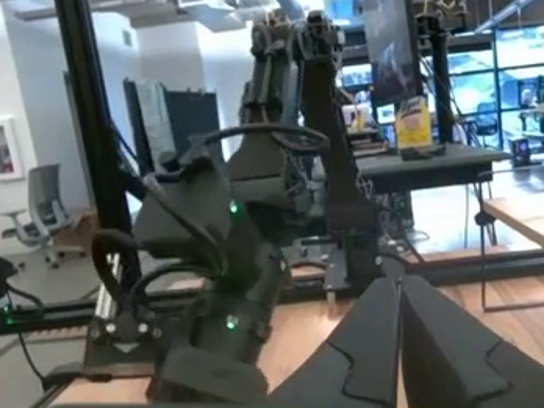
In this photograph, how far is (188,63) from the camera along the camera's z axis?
4.906 m

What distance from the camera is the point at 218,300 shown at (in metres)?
0.357

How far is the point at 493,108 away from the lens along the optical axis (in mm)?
4459

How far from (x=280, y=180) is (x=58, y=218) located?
4545 mm

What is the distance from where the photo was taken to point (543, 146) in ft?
13.827

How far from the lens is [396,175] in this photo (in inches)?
42.52

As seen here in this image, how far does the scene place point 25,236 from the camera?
453.3 centimetres

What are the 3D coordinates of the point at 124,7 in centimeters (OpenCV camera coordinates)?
(-127.9, -174.2, 477.8)

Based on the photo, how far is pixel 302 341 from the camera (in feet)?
2.077

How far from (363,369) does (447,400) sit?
0.014 m

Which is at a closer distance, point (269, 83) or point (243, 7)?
point (269, 83)

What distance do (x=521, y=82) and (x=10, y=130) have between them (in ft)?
14.769

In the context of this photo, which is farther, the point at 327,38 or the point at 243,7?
the point at 243,7

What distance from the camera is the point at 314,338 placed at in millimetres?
631

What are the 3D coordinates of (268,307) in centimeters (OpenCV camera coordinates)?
(-0.2, 7.4, 36.9)

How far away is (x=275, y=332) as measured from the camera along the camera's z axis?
2.212ft

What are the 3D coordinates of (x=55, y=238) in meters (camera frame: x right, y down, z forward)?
(-1.763, 0.288, 4.532)

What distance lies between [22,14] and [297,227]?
5021 mm

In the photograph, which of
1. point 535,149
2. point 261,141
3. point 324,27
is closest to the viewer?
point 261,141

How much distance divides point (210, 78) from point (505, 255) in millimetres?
4442

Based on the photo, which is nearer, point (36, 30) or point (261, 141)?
point (261, 141)

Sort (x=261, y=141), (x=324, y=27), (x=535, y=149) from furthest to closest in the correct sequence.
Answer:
(x=535, y=149), (x=324, y=27), (x=261, y=141)

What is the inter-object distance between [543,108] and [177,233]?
4.627 m
